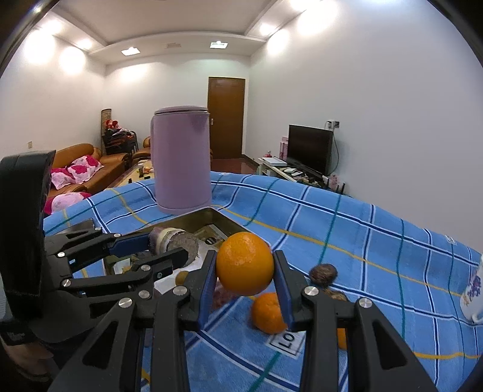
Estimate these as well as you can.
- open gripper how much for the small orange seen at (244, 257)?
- 0.034m
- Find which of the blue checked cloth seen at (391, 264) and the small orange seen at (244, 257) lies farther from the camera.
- The blue checked cloth
